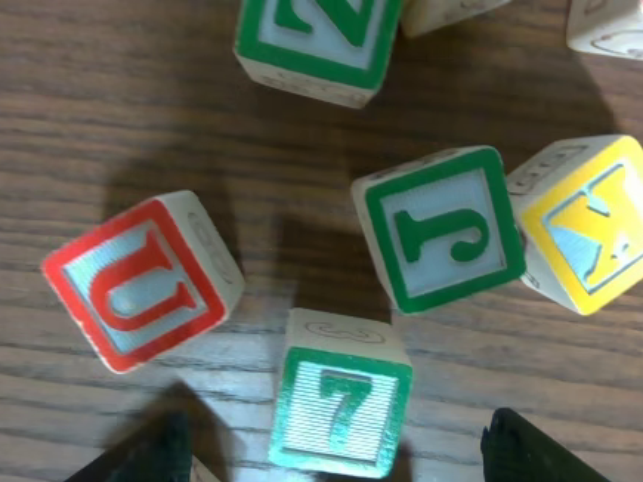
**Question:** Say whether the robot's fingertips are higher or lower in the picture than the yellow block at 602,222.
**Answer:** lower

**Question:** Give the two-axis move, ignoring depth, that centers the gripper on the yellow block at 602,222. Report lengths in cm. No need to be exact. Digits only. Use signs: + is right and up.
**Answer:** [6, 3]

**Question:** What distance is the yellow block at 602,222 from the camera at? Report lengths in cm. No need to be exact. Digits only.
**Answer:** 10

